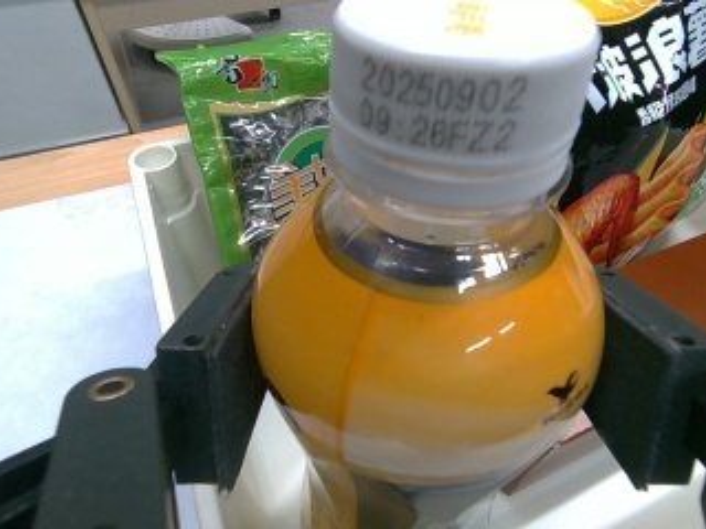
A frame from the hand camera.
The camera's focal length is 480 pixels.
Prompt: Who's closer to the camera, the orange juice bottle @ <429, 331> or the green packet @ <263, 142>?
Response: the orange juice bottle

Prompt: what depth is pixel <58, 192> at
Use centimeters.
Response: 33.2 cm

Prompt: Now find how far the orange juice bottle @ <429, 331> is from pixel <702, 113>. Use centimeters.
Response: 19.8 cm

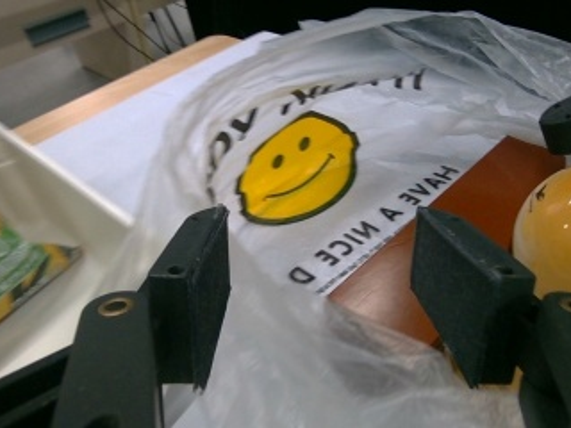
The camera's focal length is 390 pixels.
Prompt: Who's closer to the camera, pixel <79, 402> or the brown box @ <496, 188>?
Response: pixel <79, 402>

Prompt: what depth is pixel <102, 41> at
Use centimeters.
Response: 163.8 cm

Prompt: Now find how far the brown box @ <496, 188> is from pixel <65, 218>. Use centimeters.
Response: 26.8 cm

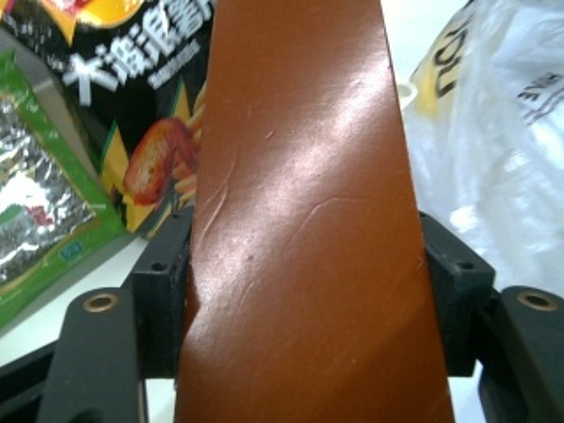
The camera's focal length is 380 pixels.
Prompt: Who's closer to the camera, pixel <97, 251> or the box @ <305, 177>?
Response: the box @ <305, 177>

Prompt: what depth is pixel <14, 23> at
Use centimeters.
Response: 16.6 cm

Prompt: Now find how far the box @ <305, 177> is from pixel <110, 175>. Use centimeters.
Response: 17.0 cm

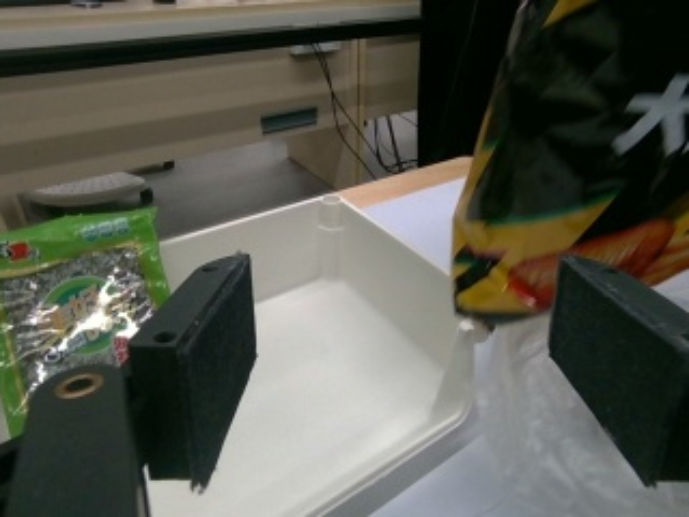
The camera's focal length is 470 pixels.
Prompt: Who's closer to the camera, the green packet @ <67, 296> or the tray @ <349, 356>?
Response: the green packet

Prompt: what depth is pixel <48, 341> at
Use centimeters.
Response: 28.9 cm

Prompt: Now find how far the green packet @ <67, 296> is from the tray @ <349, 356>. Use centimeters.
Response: 19.6 cm

